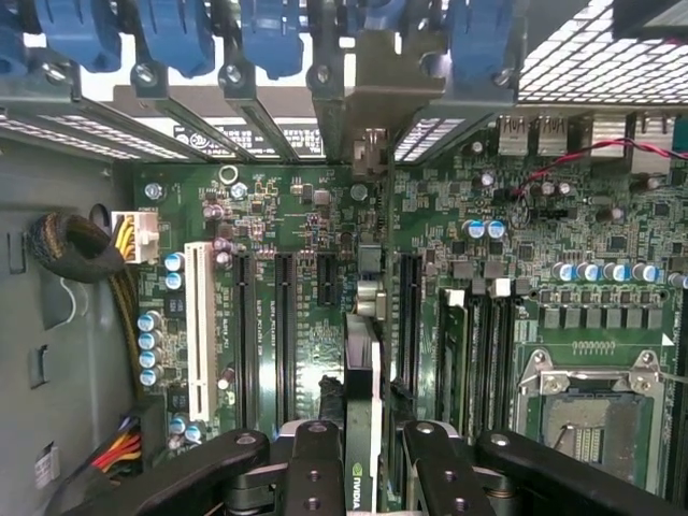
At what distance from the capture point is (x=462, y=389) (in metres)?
0.19

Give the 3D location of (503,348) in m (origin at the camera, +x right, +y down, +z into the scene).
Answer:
(0.081, 0.043, 0.212)

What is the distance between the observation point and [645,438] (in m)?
0.22

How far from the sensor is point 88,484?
0.17 meters

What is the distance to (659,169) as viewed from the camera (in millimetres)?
177

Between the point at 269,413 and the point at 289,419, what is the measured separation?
11mm

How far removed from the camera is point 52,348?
0.527 feet

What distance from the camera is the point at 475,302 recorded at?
0.21 m

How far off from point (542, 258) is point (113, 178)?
0.695ft

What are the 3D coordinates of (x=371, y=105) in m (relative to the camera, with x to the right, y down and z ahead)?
(0.007, -0.039, 0.106)

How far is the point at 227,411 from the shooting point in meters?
0.22

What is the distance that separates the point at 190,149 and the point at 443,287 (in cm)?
13.2

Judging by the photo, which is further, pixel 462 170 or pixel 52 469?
pixel 462 170

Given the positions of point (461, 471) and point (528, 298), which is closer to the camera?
point (461, 471)

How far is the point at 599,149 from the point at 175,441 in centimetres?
23.8

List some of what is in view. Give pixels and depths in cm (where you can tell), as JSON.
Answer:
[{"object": "gpu", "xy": [360, 376]}, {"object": "motherboard", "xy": [324, 215], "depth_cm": 20.7}]

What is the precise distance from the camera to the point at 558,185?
7.63 inches

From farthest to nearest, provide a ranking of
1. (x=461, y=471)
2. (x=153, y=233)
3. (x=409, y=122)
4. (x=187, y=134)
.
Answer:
(x=153, y=233) > (x=187, y=134) > (x=409, y=122) > (x=461, y=471)
